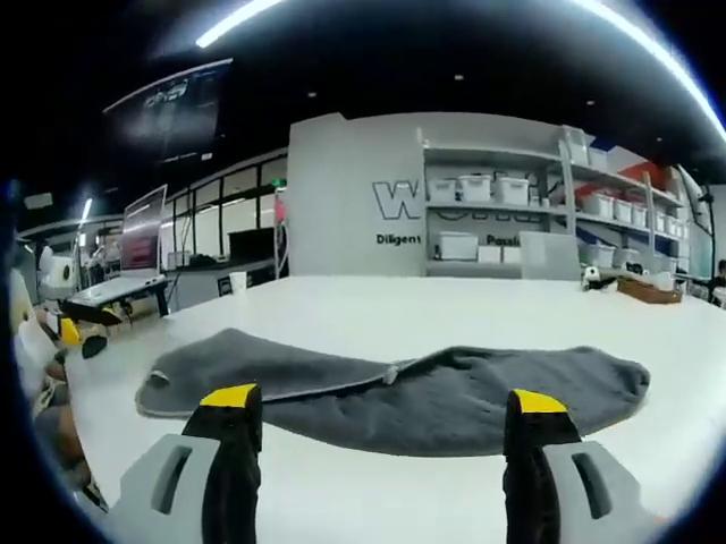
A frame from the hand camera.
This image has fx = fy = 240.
Prompt: In this picture, how far from the camera is the surface at (321,218)?
Response: 9 feet

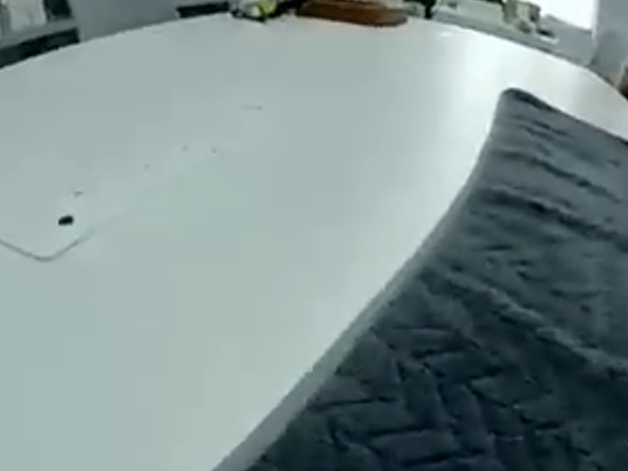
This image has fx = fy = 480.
Prompt: In this picture, how far from the camera is the surface at (525,203)?
Response: 1 foot

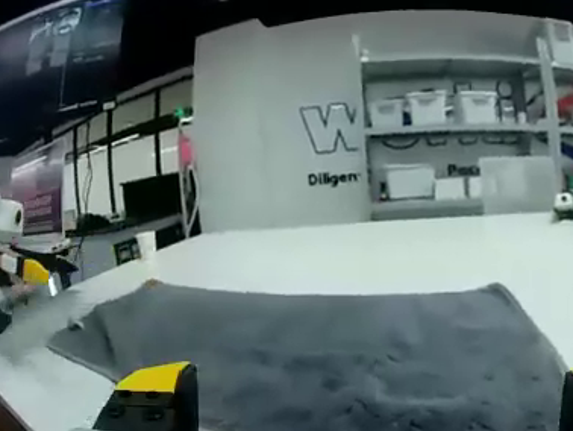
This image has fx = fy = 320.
Prompt: In this picture, how far from the camera is the surface at (531,240)?
Response: 2 feet

